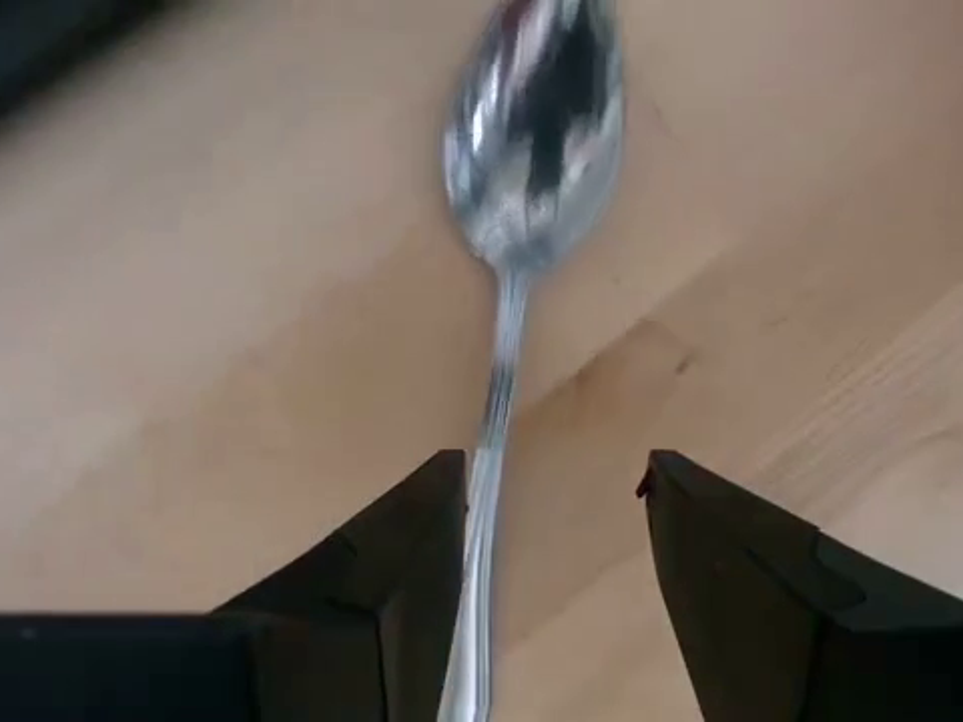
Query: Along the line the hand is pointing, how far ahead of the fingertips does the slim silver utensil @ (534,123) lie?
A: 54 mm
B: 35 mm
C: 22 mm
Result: A
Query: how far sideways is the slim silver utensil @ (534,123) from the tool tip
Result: 4 mm left
